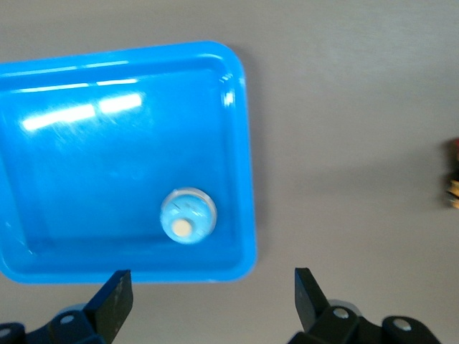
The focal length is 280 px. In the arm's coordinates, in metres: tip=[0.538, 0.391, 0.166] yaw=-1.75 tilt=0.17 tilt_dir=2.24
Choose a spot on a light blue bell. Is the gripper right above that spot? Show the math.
Light blue bell: at (187, 215)
Spot straight below the gripper: (235, 195)
Error right in the image ≈ -0.051 m
Error up in the image ≈ -0.018 m
Image right, in the arm's axes = (cos(yaw), sin(yaw)) = (cos(-1.75), sin(-1.75)) = (-0.178, -0.984)
Image up, in the arm's axes = (-sin(yaw), cos(yaw)) = (0.984, -0.178)
Move = error right × image right + error up × image up = -0.051 × (-0.178, -0.984) + (-0.018) × (0.984, -0.178) = (-0.009, 0.053) m
Goal = tip + move = (0.538, 0.391) + (-0.009, 0.053) = (0.529, 0.444) m
Distance to move = √((-0.009)² + 0.053²) = 0.054 m
Lined up (within 0.02 m)? 0.054 ≥ 0.02, so no
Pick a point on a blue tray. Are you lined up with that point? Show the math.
Blue tray: at (71, 180)
Spot straight below the gripper: (235, 195)
Error right in the image ≈ -0.204 m
Error up in the image ≈ 0.009 m
Image right, in the arm's axes = (cos(yaw), sin(yaw)) = (cos(-1.75), sin(-1.75)) = (-0.178, -0.984)
Image up, in the arm's axes = (-sin(yaw), cos(yaw)) = (0.984, -0.178)
Move = error right × image right + error up × image up = -0.204 × (-0.178, -0.984) + 0.009 × (0.984, -0.178) = (0.045, 0.199) m
Goal = tip + move = (0.538, 0.391) + (0.045, 0.199) = (0.583, 0.590) m
Distance to move = √(0.045² + 0.199²) = 0.204 m
Lined up (within 0.02 m)? 0.204 ≥ 0.02, so no
